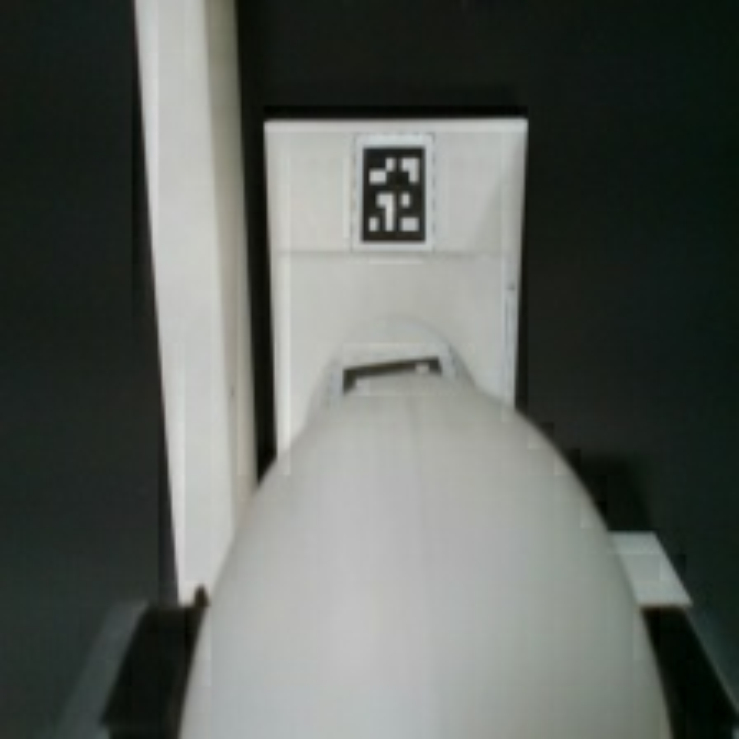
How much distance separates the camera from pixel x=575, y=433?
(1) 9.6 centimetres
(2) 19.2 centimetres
2
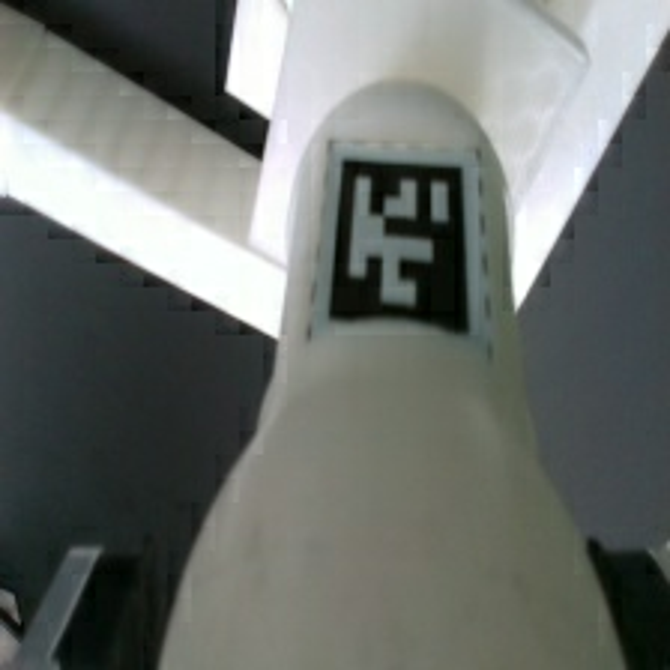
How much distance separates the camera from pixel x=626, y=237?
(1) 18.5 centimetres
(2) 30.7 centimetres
1
